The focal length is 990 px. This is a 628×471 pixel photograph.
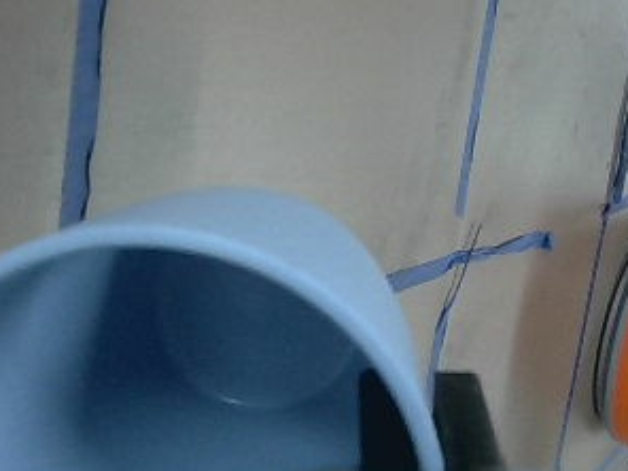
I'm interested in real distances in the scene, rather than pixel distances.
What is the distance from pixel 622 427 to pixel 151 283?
0.603m

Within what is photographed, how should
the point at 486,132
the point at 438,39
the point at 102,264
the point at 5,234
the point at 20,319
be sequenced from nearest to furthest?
1. the point at 20,319
2. the point at 102,264
3. the point at 5,234
4. the point at 438,39
5. the point at 486,132

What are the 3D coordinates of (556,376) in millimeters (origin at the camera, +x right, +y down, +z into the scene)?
(162, 94, 664)

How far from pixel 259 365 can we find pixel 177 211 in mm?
81

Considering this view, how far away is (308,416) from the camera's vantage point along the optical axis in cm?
21.9

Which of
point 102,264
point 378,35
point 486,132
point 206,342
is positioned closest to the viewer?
point 102,264

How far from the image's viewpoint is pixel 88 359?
0.651 feet

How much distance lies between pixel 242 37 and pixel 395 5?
9.3 cm

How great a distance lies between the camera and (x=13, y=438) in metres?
0.174

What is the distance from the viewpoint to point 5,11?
0.236 metres

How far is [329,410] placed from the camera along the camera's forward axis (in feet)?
0.714

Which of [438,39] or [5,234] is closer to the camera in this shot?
[5,234]

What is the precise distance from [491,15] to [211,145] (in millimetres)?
194

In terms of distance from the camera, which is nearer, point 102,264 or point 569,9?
point 102,264

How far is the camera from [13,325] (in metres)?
0.172

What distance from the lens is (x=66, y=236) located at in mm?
132

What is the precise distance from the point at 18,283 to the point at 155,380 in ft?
0.211

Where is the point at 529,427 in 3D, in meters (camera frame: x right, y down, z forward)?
(0.139, 0.123, 0.642)

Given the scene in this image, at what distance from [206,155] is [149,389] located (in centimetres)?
11.0

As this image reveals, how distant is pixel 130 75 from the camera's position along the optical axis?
0.898 feet

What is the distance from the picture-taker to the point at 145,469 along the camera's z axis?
19.9cm

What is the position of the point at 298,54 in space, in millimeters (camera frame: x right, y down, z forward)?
(-5, -62, 336)

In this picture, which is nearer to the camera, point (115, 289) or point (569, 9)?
point (115, 289)
